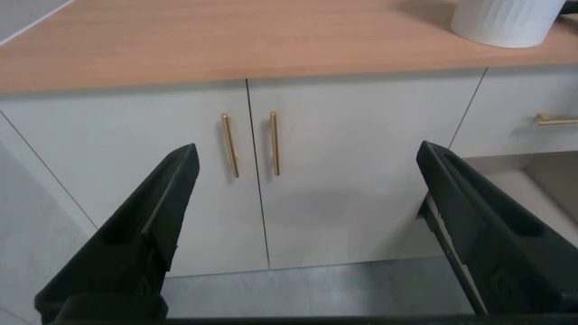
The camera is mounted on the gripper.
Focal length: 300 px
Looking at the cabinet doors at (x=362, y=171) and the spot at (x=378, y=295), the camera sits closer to the cabinet doors at (x=362, y=171).
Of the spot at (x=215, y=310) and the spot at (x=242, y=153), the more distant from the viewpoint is the spot at (x=215, y=310).
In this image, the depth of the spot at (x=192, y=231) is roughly 72.8 cm.
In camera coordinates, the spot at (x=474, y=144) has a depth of 62.1 cm.
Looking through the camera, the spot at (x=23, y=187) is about 54.3 cm away.
